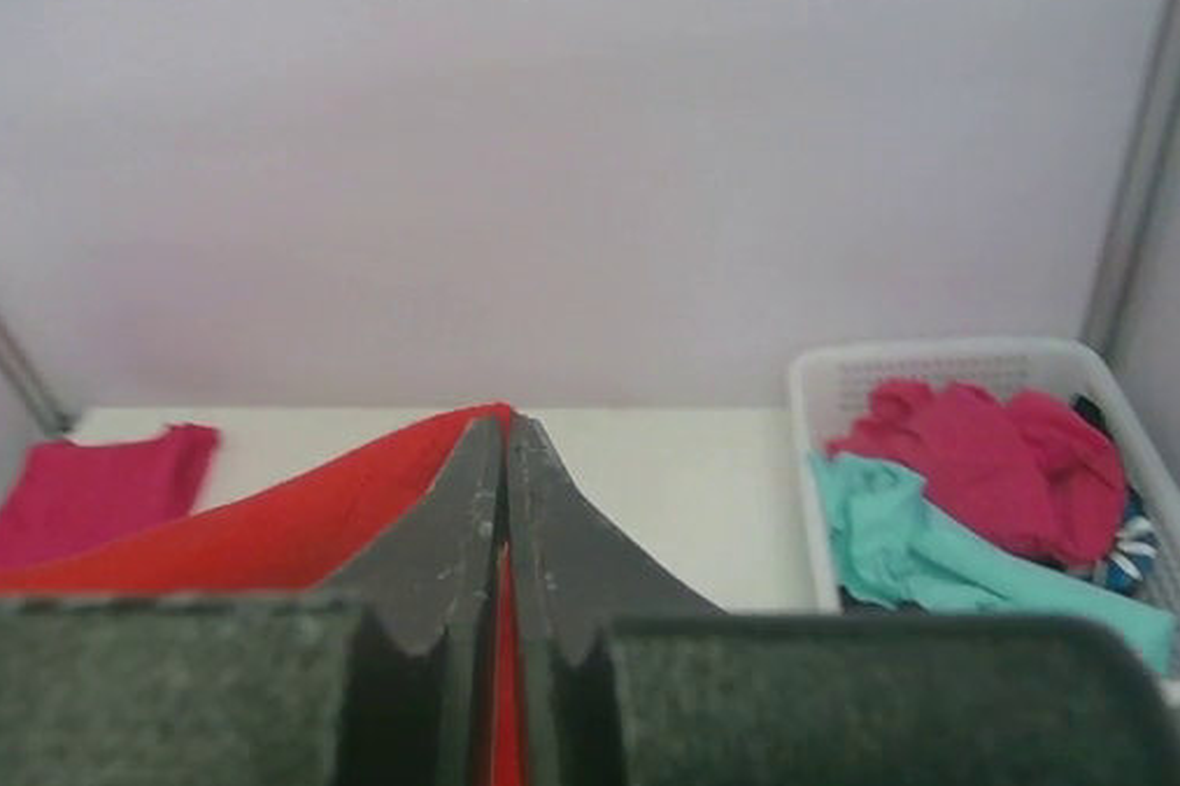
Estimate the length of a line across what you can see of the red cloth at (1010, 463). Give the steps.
True size ≈ 21.9 cm
Endpoints: (875, 388), (1118, 523)
Size in the image = √((1118 − 875)² + (523 − 388)²) = 278 px
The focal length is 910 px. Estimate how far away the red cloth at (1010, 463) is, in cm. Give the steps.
Distance = focal length × true size / size in the image = 910 × 21.9 / 278 = 71.7 cm
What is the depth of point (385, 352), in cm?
102.2
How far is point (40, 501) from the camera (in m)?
1.032
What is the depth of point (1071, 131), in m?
0.712
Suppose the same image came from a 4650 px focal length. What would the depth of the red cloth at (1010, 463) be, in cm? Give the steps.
Distance = focal length × true size / size in the image = 4650 × 21.9 / 278 = 366.3 cm
